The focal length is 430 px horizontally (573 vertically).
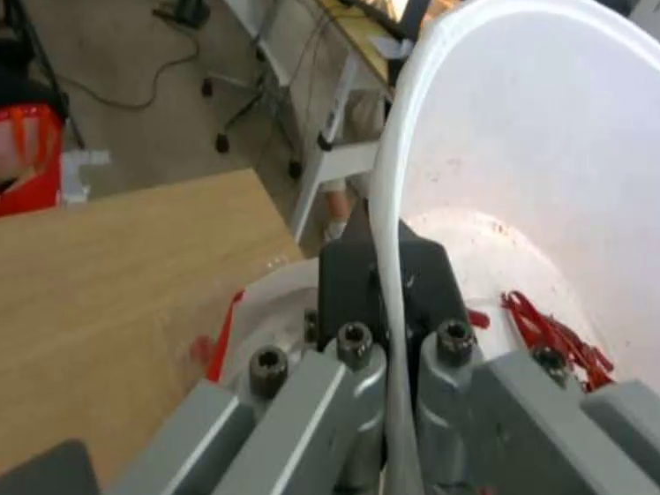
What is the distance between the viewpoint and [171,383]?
0.529 metres

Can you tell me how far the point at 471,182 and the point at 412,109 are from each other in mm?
92

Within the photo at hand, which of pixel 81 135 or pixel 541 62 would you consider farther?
pixel 81 135

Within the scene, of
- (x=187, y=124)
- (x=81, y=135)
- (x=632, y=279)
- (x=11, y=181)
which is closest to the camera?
(x=632, y=279)

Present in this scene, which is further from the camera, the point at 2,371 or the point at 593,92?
the point at 2,371

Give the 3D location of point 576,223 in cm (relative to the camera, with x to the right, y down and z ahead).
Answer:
(12.8, -0.9, 21.9)

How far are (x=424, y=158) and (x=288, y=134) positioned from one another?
2242 mm

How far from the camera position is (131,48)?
231.4cm

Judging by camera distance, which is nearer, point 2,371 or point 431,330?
point 431,330

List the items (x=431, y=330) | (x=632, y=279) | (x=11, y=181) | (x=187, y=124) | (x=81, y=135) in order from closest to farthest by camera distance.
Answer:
(x=431, y=330)
(x=632, y=279)
(x=11, y=181)
(x=81, y=135)
(x=187, y=124)

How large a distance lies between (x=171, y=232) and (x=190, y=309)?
0.115 m

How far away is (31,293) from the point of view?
0.525 m

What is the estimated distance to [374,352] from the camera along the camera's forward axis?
100 millimetres

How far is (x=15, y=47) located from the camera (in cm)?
177.3

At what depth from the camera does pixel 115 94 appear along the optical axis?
2056mm

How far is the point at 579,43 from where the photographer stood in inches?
7.22

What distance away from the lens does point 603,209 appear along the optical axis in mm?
213

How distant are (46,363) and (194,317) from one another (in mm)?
174

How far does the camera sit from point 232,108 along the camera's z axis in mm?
2365

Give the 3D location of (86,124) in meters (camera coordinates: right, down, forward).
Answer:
(-1.071, -0.405, 1.873)

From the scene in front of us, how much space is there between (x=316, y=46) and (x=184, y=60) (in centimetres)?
112.5

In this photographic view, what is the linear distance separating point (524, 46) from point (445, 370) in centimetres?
13.6

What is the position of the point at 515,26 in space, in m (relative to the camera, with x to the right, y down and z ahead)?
(0.078, -0.070, 0.175)
